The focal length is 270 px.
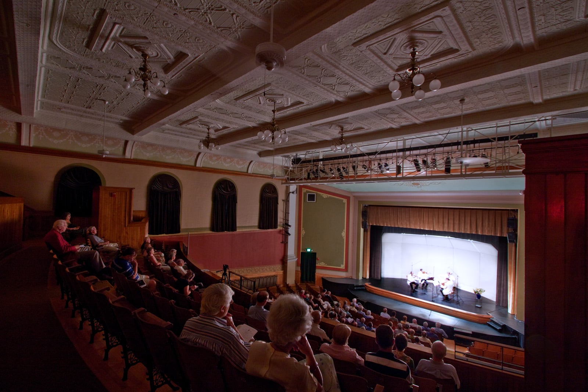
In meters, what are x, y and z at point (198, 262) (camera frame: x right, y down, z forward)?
(-3.43, 2.39, 9.84)

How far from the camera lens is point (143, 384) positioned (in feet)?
7.75

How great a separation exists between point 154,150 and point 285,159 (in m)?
5.02

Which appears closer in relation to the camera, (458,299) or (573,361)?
(573,361)

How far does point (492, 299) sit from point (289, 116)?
10.6 metres

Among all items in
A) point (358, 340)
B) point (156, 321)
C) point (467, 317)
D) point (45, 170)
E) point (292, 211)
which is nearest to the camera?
point (156, 321)

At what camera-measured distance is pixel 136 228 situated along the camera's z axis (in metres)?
7.57

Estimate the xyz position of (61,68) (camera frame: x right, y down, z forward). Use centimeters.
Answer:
(-366, -200, 430)

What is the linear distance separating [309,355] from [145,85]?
3792mm

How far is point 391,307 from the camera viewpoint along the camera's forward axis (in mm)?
10406

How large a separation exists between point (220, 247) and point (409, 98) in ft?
27.2

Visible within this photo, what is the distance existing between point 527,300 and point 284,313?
5.44 ft

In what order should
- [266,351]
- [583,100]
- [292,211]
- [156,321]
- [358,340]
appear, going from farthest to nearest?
[292,211], [583,100], [358,340], [156,321], [266,351]

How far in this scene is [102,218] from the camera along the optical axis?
6.84 meters

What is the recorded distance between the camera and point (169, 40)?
342 cm

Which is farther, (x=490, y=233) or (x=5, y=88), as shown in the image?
(x=490, y=233)

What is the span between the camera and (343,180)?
28.5ft

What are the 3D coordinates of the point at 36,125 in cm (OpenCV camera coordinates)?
(-630, -173, 670)

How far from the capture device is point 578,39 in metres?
3.12

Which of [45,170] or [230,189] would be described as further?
[230,189]

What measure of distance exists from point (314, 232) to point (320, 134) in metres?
6.93

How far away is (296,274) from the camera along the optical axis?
1314 centimetres

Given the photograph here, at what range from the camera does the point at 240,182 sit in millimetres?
10969
